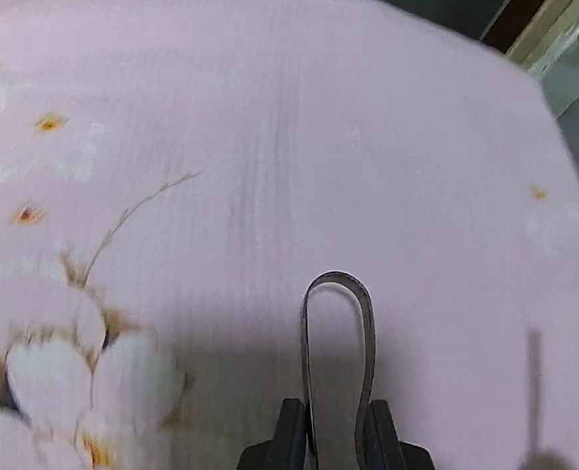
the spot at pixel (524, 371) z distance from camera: 0.15 meters
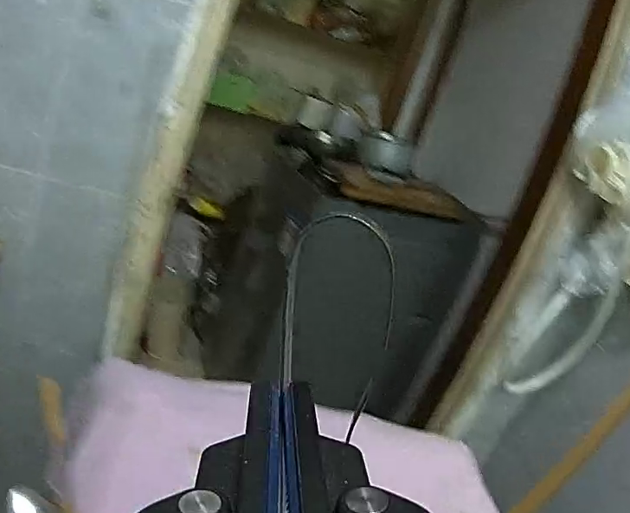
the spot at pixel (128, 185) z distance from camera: 0.76 meters
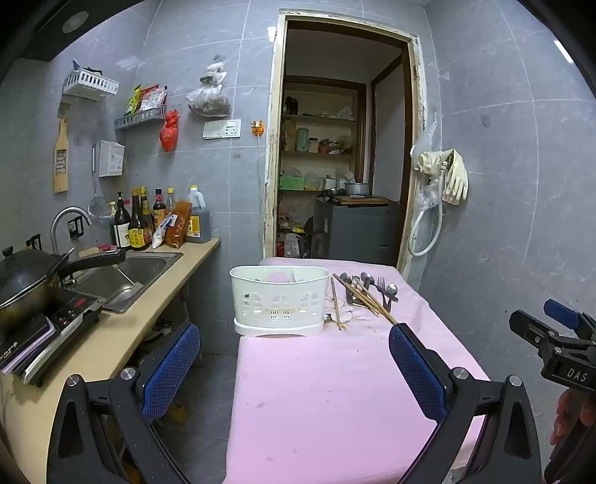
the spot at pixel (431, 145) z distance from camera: 0.86 meters
